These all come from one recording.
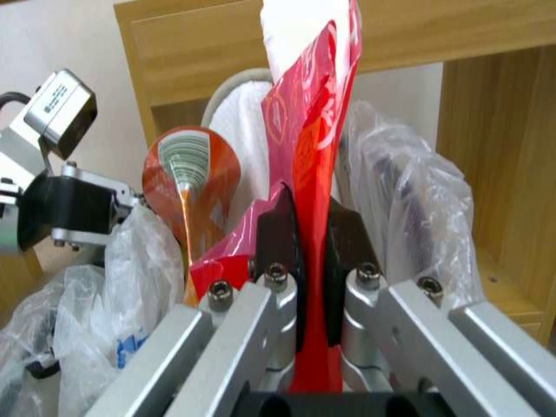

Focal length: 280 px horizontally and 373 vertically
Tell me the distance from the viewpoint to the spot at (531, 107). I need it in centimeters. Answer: 42.7
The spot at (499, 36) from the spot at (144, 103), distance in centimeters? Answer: 39.7
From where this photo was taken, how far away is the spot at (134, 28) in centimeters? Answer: 30.3
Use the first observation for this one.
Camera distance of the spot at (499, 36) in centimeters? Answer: 29.4
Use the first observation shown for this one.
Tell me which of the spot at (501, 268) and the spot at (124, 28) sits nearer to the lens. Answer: spot at (124, 28)
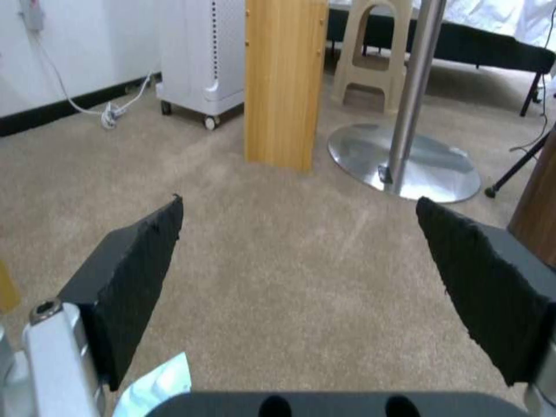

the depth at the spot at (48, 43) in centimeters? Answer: 104.9
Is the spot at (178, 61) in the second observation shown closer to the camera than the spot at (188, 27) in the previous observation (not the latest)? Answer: No
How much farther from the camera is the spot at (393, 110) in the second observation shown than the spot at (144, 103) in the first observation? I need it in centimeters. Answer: 114.4
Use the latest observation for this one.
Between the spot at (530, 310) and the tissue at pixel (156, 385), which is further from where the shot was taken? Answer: tissue at pixel (156, 385)
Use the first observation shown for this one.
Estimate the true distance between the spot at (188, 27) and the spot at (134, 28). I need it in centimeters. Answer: 5.8
